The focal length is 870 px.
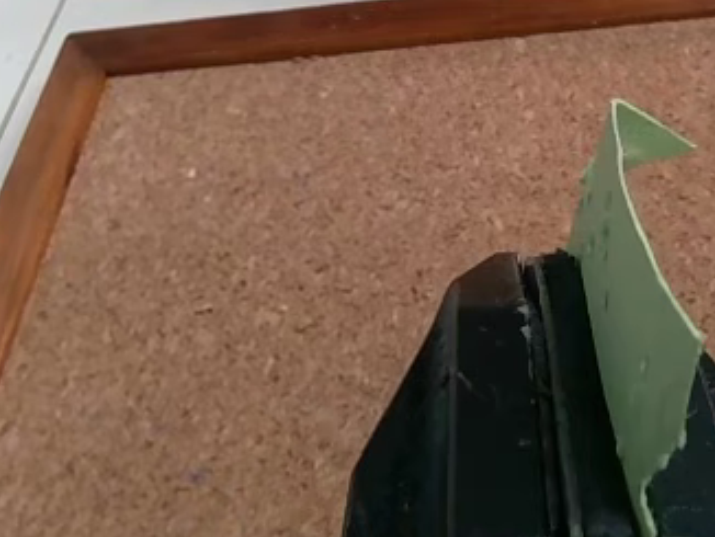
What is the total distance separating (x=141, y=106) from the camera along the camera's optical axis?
0.249m

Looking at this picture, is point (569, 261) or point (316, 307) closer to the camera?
point (569, 261)

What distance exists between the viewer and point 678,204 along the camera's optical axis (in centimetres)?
18.5

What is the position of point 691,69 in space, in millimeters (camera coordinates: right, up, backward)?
(84, 50, -207)

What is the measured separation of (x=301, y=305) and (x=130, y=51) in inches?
4.40

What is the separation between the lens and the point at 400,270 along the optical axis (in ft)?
0.639

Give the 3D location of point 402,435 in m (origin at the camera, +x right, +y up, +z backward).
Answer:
(0.004, -0.013, -0.070)

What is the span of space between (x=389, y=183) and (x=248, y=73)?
0.062 meters

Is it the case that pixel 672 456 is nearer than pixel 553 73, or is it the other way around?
pixel 672 456

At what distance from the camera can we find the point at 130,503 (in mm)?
180

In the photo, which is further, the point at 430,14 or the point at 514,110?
the point at 430,14

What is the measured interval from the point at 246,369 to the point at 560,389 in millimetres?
129

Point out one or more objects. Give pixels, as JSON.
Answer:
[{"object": "green note", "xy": [634, 305]}]

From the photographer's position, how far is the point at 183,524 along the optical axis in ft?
0.573

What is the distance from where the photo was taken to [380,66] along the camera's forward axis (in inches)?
9.22

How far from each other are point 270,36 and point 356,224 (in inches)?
2.98

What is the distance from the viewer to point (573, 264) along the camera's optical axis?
8.3cm

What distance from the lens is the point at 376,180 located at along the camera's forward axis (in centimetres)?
21.1
